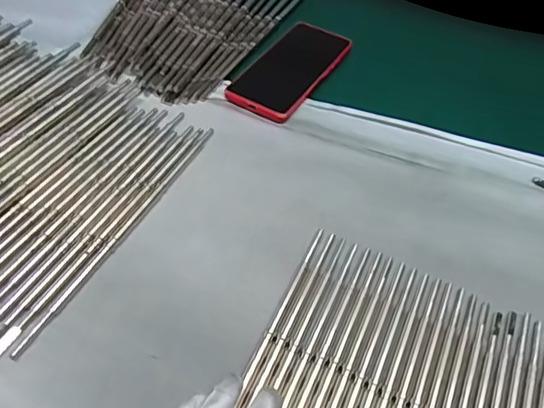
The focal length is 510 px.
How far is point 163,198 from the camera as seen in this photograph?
45.2 cm

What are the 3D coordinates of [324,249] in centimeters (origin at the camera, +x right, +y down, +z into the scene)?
(4.3, 3.8, 42.6)

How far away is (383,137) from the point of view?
516 millimetres

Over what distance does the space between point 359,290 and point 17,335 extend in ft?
0.838

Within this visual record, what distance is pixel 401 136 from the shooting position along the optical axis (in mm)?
520

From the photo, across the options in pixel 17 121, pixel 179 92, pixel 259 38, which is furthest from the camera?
pixel 259 38

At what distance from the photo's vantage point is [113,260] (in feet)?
1.344

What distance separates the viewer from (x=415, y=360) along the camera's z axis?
0.368 metres

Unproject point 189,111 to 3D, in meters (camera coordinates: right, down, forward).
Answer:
(-0.084, -0.095, 0.526)

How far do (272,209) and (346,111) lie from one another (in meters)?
0.157

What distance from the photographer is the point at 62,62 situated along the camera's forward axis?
0.534 metres

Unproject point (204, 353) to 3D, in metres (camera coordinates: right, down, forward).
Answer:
(-0.048, 0.107, 0.366)

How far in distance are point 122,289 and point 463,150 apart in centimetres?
35.0

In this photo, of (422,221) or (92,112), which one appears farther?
(92,112)

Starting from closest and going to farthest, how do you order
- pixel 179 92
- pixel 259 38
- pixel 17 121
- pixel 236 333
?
pixel 236 333 < pixel 17 121 < pixel 179 92 < pixel 259 38

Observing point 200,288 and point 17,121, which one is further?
point 17,121

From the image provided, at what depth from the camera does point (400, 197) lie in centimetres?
46.3

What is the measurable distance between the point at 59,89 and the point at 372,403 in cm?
41.0

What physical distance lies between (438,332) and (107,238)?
27.1 cm

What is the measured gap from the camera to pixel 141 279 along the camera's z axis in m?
0.399

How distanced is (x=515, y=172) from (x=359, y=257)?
19.2 centimetres

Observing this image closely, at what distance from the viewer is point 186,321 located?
0.383m
